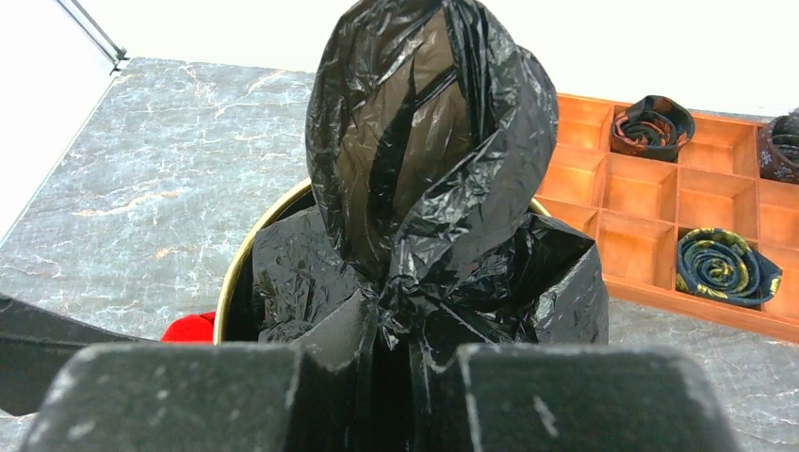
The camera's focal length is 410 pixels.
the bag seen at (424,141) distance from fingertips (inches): 2.4
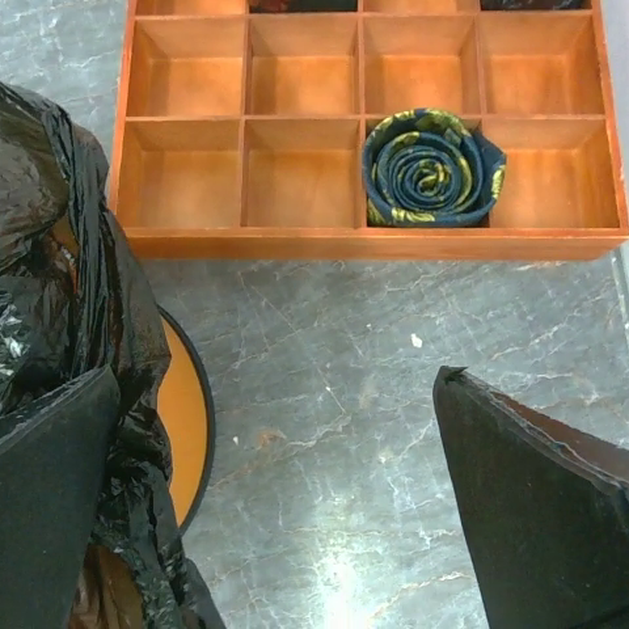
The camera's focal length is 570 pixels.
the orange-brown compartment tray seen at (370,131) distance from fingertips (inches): 11.7
